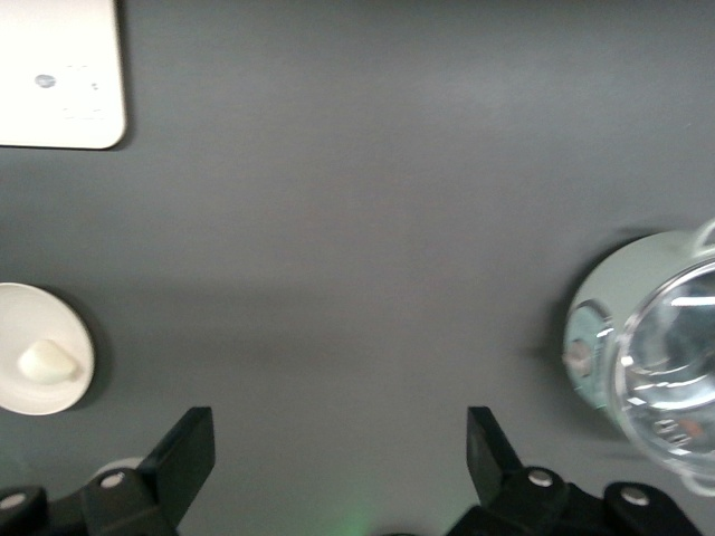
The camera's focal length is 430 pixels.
> Can you tell how far the surface at (385, 488) is from the camera in inches?
25.0 inches.
> Please report the distance between the lens and the surface at (2, 283). Measure in inches.
22.9 inches.
> What distance is there between the surface at (345, 310) and the surface at (103, 73) in inches?
16.5 inches.
> In this picture, how far from the camera is the surface at (179, 490) in inches?
4.9 inches.
> Estimate the distance that separates the surface at (304, 28) and the surface at (385, 488). Measure in inches.
24.7 inches.
> Okay, the surface at (345, 310) versus the surface at (304, 28): which one's closer to the camera?
The surface at (304, 28).
> Now find how far the surface at (409, 261) is from the surface at (179, 490). Measure in inches.
17.7 inches.
> Report the depth value at the surface at (409, 261). Measure in inches.
21.8 inches.
